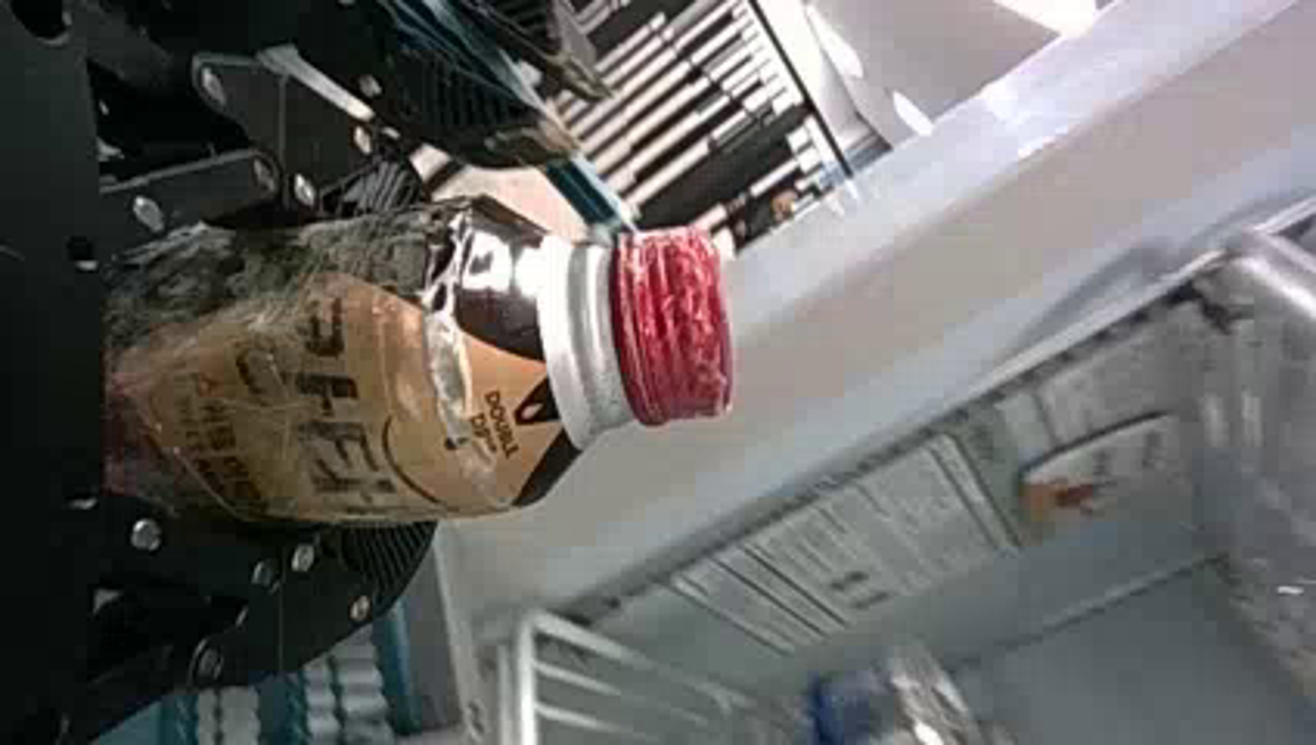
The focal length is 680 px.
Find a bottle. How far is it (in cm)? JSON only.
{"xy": [377, 367], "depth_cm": 11.2}
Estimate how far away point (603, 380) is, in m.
0.117
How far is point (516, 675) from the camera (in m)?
0.254
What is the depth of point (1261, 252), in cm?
18.9
